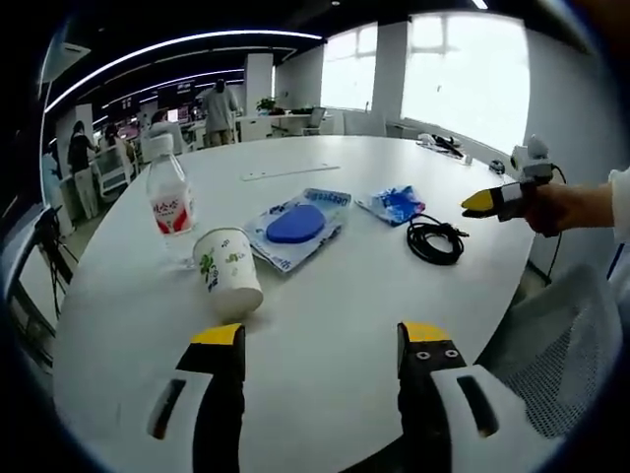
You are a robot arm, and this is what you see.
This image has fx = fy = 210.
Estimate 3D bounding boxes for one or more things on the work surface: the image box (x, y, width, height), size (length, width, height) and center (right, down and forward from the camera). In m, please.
white paper cup: [193, 228, 70, 88]; [0.078, 0.062, 0.064]; [-0.092, 0.044, 0.205] m

